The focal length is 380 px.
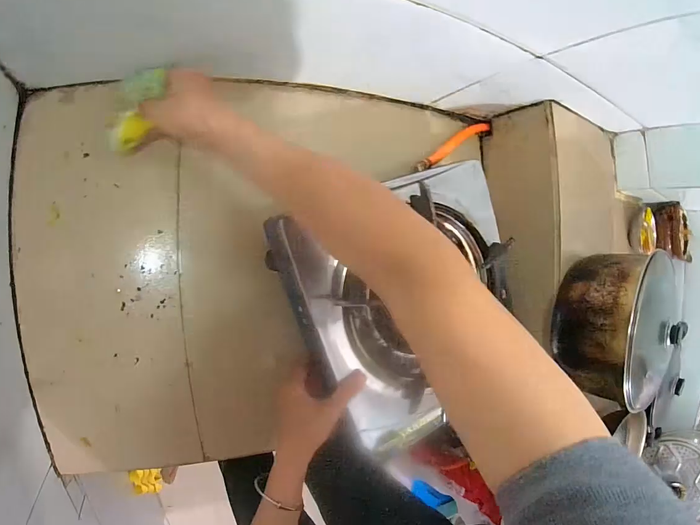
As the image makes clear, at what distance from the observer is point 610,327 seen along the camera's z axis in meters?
0.375

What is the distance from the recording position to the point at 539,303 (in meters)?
0.494

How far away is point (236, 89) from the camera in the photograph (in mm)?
449

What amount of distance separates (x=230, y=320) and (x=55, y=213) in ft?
0.880

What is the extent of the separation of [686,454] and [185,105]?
109.1cm

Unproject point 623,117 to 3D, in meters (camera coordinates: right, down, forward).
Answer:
(0.482, -0.274, 0.512)

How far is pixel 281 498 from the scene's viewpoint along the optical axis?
1.155 feet

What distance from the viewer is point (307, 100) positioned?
18.83 inches

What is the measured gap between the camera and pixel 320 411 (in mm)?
390

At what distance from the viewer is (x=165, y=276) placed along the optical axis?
41.6 cm

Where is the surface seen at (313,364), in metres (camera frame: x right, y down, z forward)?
(-0.042, 0.114, 0.414)

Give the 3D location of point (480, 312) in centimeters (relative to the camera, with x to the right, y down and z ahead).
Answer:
(7.7, 2.9, 21.3)

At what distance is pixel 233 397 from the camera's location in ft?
1.477

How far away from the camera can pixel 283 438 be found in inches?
14.92
